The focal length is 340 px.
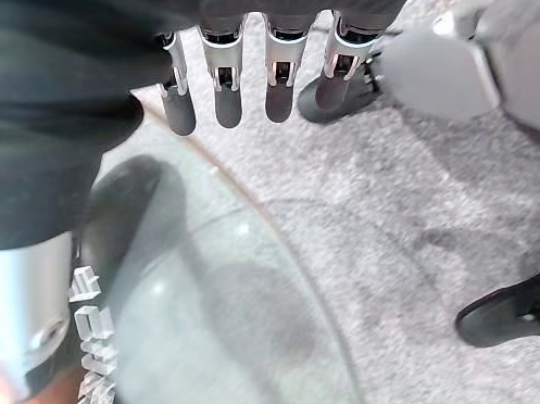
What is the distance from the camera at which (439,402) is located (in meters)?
0.62

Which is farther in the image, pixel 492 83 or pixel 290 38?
pixel 492 83

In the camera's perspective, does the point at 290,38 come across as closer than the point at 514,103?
Yes

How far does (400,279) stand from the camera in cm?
58.1

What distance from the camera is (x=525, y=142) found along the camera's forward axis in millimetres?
511

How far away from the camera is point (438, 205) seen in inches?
21.46

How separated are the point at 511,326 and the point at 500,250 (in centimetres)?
10.9

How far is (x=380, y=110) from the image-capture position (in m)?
0.53

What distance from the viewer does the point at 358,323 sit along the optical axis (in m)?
0.61

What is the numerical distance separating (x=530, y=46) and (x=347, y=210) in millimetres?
451

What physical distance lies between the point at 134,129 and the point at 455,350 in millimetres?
674

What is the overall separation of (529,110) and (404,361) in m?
0.58

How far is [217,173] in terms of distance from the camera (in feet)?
0.69

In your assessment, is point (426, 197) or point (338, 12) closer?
point (338, 12)

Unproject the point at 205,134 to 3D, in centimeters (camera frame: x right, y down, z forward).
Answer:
(-11.2, -11.8, 58.7)

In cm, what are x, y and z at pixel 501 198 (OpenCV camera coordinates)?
(33.6, -0.6, 52.9)

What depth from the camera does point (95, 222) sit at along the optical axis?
21.5cm

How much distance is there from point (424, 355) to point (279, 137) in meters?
0.44

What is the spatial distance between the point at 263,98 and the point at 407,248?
334 millimetres

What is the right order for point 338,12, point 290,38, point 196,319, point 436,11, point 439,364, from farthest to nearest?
point 439,364, point 436,11, point 196,319, point 290,38, point 338,12

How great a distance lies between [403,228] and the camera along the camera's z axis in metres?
0.56

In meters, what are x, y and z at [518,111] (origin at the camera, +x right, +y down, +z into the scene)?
(0.103, -0.038, 0.150)

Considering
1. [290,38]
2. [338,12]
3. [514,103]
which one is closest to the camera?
[338,12]
